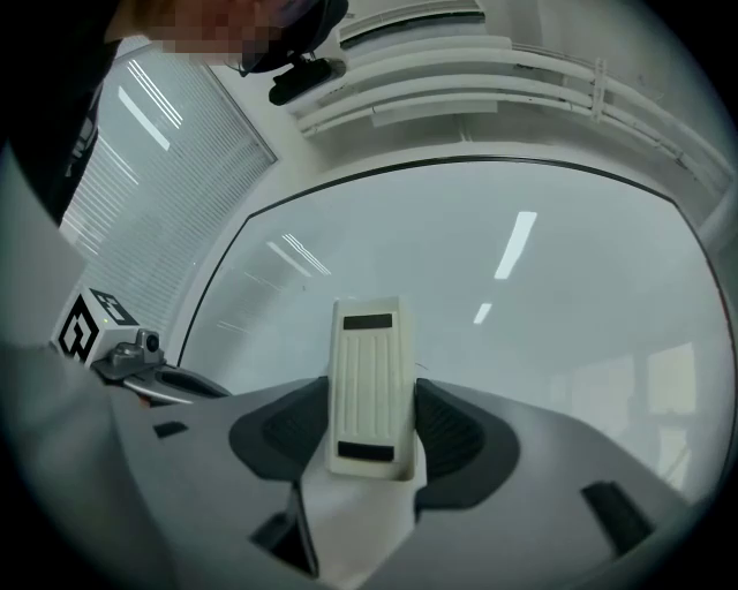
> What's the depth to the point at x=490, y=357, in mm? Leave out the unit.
115
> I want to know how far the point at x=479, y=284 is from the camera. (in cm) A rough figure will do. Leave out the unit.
14
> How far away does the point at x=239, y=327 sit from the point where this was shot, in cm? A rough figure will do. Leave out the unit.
24
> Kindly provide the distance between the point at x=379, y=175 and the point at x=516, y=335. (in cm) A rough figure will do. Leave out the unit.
34
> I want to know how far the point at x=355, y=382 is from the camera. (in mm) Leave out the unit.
93
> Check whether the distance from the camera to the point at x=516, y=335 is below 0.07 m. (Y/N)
N
